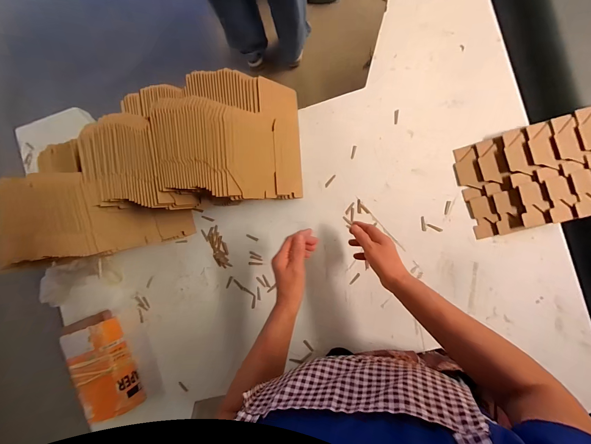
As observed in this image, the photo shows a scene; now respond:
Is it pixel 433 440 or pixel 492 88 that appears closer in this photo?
pixel 433 440

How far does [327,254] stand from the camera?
0.638m

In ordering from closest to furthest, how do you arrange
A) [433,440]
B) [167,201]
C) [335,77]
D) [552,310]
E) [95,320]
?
[433,440] → [167,201] → [552,310] → [95,320] → [335,77]

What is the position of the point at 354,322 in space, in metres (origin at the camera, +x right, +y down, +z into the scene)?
(0.137, 0.233, 0.627)

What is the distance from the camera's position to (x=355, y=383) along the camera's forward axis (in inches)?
11.55

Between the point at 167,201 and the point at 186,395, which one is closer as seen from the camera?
the point at 167,201

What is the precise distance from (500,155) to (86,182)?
0.850 meters

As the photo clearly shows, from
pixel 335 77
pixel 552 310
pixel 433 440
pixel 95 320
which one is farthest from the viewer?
pixel 335 77

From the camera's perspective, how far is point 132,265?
684 millimetres

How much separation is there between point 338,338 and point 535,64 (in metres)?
0.761

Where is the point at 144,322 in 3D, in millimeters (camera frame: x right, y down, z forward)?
(-388, 258, 692)

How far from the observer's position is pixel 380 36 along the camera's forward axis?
61.1 cm

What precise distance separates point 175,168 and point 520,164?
684 millimetres

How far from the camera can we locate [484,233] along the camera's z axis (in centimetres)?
58.8

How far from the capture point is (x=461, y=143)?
1.963ft

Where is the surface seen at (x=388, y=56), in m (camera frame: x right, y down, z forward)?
(0.211, -0.373, 0.610)

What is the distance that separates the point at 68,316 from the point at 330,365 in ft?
2.622

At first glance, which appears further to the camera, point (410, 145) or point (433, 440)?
point (410, 145)

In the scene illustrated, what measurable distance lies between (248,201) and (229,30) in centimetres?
97.9

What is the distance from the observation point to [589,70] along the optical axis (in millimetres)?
616

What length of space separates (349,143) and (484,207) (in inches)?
12.71

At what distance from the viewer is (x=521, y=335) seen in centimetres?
58.2

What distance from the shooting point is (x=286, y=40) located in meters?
1.258
